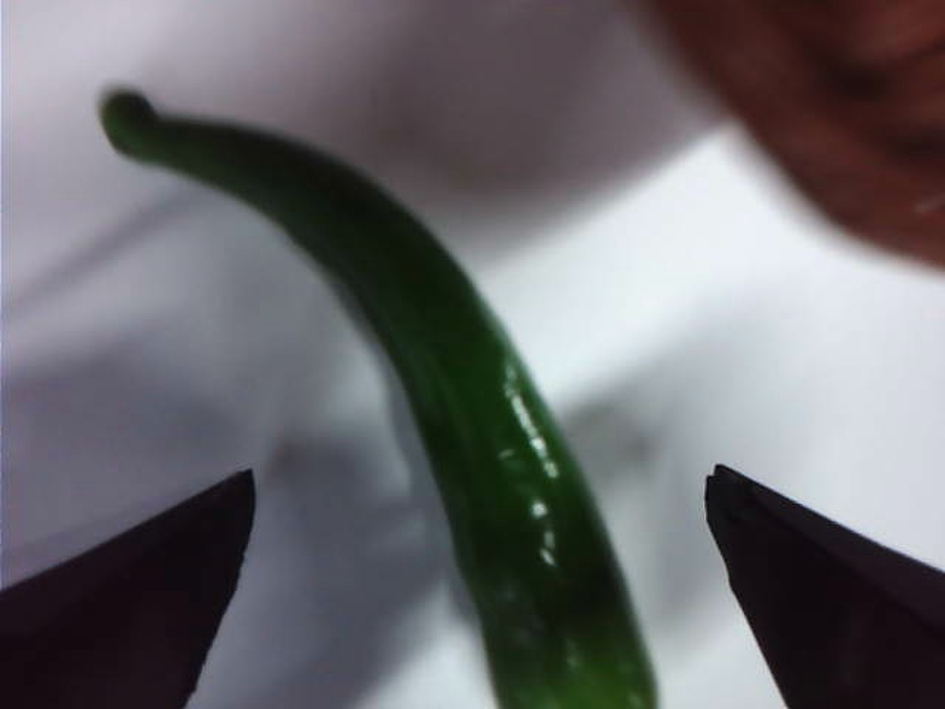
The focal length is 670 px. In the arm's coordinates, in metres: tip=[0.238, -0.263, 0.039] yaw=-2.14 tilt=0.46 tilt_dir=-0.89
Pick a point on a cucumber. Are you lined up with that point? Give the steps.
Cucumber: at (473, 429)
Where the gripper would land: (483, 491)
Gap right in the image: about -0.004 m
Gap up in the image: about 0.013 m
Image right, in the arm's axes = (cos(yaw), sin(yaw)) = (cos(-2.14), sin(-2.14)) = (-0.539, -0.842)
Image up, in the arm's axes = (-sin(yaw), cos(yaw)) = (0.842, -0.539)
Move = gap right * image right + gap up * image up = -0.004 * (-0.539, -0.842) + 0.013 * (0.842, -0.539) = (0.013, -0.004) m
Goal = tip + move = (0.238, -0.263) + (0.013, -0.004) = (0.251, -0.267) m
Distance to move = sqrt(0.013^2 + (-0.004)^2) = 0.014 m
Lined up (within 0.02 m)? 0.014 < 0.02, so yes
